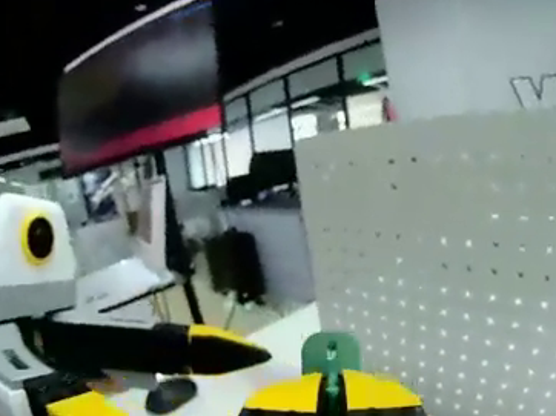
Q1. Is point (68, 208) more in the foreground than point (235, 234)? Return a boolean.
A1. False

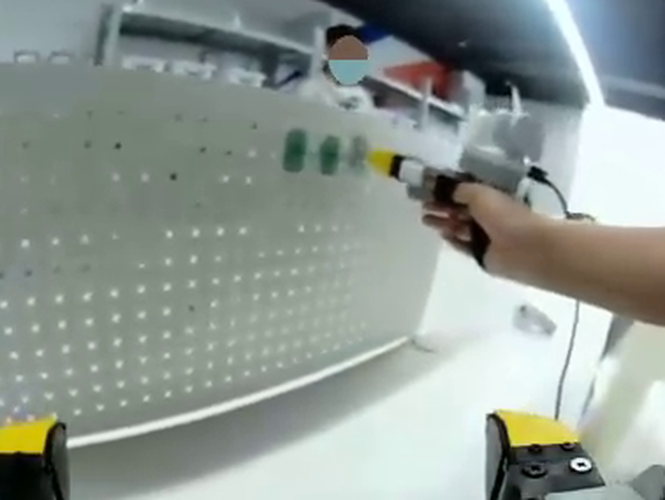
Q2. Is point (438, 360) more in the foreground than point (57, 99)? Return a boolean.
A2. False

